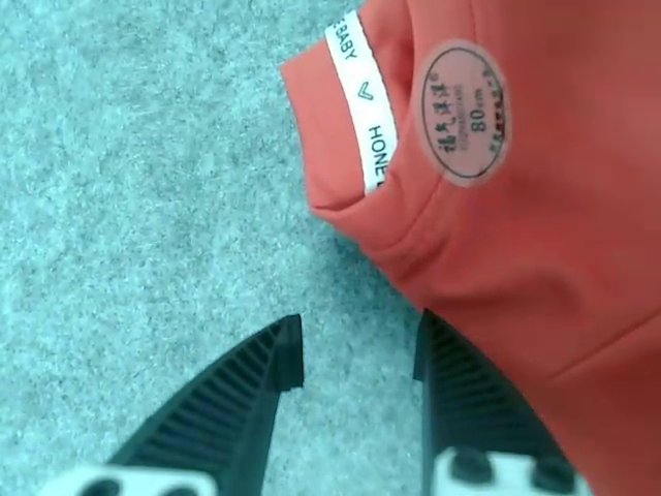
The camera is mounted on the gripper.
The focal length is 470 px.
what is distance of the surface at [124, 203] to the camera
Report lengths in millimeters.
approx. 173mm
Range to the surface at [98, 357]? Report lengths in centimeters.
approx. 17.4cm
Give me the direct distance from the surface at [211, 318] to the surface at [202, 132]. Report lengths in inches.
approx. 2.6in
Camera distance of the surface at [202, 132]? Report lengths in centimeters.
approx. 16.7cm
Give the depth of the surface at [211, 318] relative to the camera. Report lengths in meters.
approx. 0.163m
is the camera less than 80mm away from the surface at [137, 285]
no
